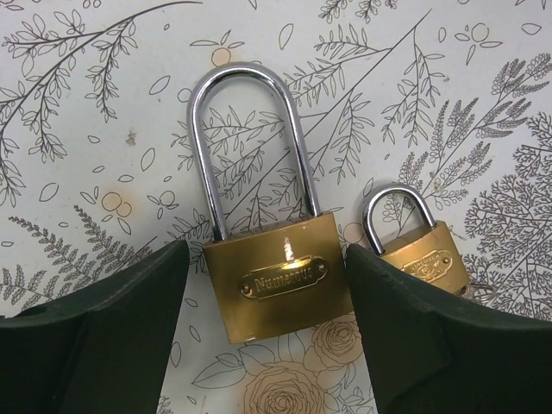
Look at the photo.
Question: Give me the fingertip distance to the smaller brass padlock at [420, 254].
Answer: 6.8cm.

Question: What's the fingertip-to-target distance if the target is the large brass padlock at [278, 285]?
Answer: 1.8cm.

